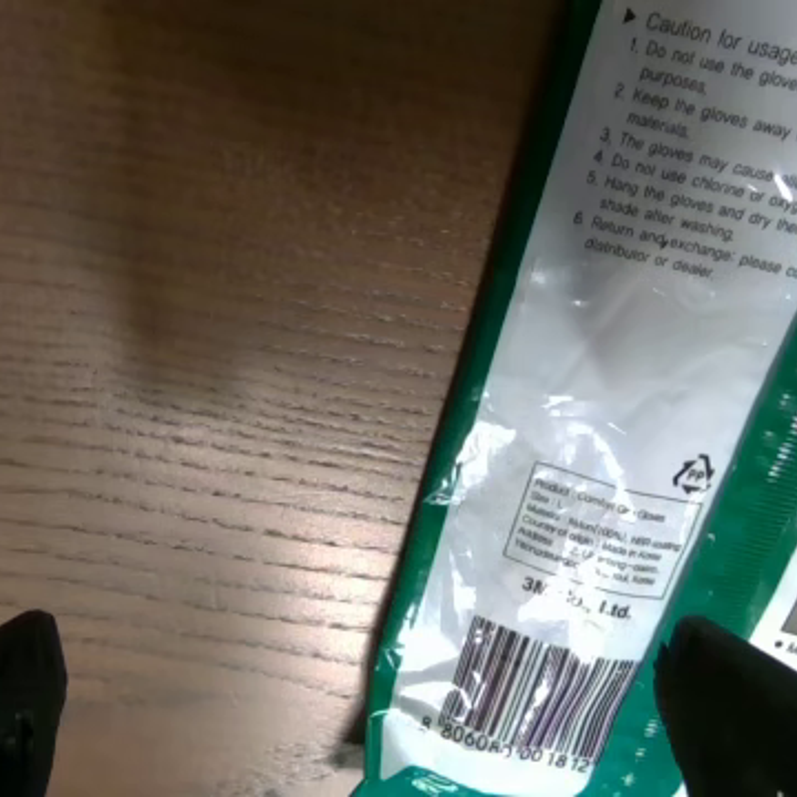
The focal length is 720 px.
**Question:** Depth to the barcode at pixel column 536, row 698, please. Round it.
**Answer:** 6 in

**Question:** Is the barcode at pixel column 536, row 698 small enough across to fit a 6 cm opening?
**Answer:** yes

